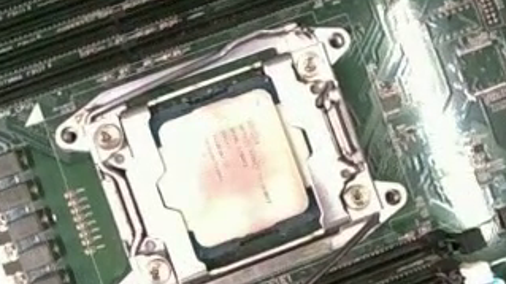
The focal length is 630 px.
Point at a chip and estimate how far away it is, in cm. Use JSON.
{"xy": [232, 178], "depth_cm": 20.2}
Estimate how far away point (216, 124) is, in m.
0.202
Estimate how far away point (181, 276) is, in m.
0.201
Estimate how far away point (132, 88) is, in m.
0.207
